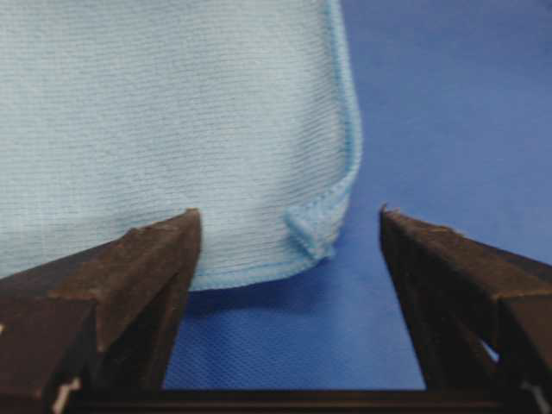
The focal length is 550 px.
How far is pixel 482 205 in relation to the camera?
0.610 ft

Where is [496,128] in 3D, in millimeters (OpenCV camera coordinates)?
(80, -26, 191)

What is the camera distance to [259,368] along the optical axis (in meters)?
0.166

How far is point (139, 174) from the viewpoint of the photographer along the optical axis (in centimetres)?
17.2

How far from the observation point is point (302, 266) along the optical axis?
172 millimetres

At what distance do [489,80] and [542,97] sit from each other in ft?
0.067

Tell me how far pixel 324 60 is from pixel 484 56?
0.191 feet

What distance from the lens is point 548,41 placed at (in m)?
0.197

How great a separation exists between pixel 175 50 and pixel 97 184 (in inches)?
1.99

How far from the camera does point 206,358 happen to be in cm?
16.5

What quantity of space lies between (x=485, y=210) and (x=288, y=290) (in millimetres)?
73

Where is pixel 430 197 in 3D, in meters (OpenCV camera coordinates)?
(0.055, -0.002, 0.185)

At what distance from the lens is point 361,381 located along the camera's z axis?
6.66 inches

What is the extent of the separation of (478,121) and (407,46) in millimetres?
36

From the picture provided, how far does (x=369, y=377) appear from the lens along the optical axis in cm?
17.0

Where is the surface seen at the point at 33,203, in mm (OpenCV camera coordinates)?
(-71, 0, 168)

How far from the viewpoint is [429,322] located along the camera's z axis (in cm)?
13.3

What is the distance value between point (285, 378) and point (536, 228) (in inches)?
3.90
